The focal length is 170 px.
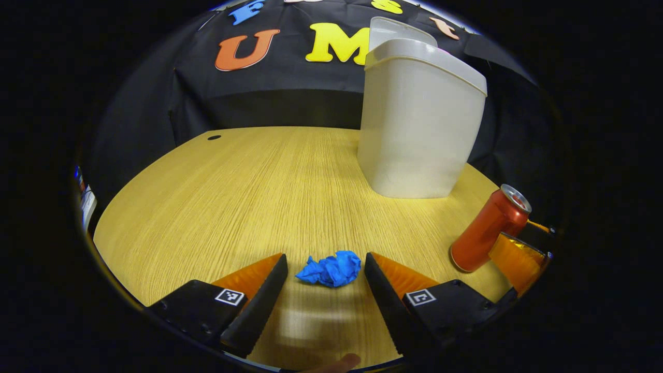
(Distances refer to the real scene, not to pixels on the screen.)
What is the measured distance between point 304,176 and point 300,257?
0.586 feet

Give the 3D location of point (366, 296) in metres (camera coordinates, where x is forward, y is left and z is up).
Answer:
(0.124, -0.035, -0.113)

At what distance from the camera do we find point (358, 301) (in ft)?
0.389

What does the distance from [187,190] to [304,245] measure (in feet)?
0.826

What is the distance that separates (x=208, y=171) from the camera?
288 mm

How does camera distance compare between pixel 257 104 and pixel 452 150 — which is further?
pixel 257 104

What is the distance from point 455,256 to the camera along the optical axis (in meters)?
0.143

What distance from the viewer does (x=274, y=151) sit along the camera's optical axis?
390 millimetres

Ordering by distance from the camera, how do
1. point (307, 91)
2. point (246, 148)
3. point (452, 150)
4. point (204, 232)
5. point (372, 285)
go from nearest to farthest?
point (372, 285)
point (204, 232)
point (452, 150)
point (246, 148)
point (307, 91)

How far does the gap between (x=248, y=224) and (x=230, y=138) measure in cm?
46.6

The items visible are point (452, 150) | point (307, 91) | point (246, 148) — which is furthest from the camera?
point (307, 91)

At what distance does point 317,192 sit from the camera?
25.9cm

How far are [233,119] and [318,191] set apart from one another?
2.056ft

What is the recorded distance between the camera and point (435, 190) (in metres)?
0.253

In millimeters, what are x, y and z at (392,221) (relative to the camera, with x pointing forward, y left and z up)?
(216, -88, -49)

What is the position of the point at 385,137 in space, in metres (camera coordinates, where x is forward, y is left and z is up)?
(0.210, -0.078, 0.084)

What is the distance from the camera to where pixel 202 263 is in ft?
0.415

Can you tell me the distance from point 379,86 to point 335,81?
473 mm

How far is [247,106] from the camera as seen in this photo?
554mm

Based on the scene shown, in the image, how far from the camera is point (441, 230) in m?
0.201

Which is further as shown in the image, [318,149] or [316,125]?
[316,125]

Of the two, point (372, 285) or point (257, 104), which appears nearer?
point (372, 285)

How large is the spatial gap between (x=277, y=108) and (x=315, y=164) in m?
0.434
